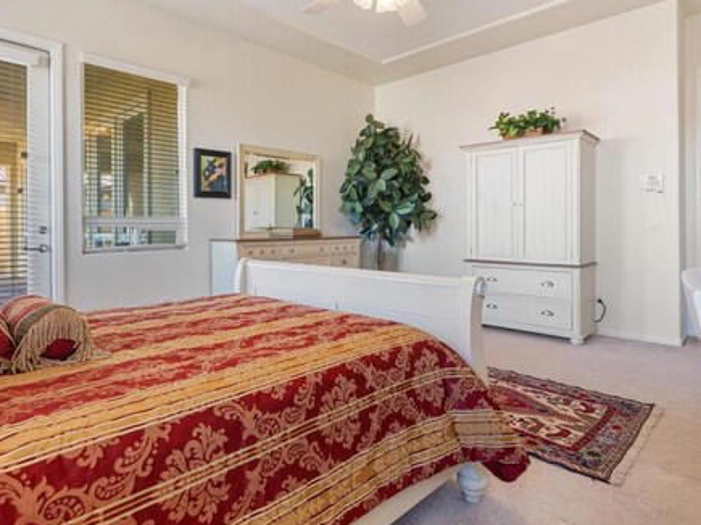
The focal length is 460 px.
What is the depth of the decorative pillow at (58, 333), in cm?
131.8
